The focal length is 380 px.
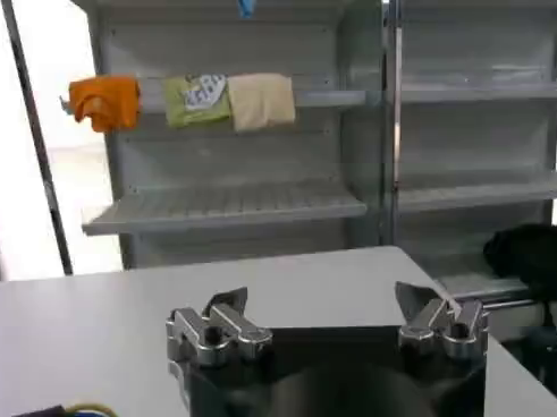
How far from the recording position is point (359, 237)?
4.591ft

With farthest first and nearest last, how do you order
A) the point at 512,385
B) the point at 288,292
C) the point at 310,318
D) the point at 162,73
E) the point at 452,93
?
the point at 162,73
the point at 452,93
the point at 288,292
the point at 310,318
the point at 512,385

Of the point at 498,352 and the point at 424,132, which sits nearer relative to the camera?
the point at 498,352

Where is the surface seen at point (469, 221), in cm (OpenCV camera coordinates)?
(88.3, 6.0, 165.9)

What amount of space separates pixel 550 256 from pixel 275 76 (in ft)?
3.657

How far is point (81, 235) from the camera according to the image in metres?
1.828

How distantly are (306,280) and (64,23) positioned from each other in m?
1.608

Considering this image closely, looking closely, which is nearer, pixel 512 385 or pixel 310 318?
pixel 512 385

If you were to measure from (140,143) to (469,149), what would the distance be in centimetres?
139.0

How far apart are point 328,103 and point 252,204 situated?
0.426 meters

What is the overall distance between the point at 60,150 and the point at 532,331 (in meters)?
2.033

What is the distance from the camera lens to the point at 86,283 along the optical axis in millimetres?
653

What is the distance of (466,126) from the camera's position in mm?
1579

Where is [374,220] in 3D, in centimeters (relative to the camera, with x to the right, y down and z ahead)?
(31.6, 3.9, 120.5)

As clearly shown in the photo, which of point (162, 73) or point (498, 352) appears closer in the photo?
point (498, 352)

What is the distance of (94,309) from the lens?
564 millimetres

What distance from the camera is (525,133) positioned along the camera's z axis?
1.596 meters

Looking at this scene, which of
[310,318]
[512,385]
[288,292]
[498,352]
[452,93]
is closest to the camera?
[512,385]

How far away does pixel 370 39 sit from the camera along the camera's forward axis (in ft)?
3.667

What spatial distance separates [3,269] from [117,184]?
0.833 metres

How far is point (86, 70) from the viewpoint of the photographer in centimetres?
165.1

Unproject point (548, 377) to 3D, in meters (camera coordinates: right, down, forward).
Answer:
(0.939, 0.590, 1.200)

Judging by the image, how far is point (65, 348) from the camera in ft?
1.560
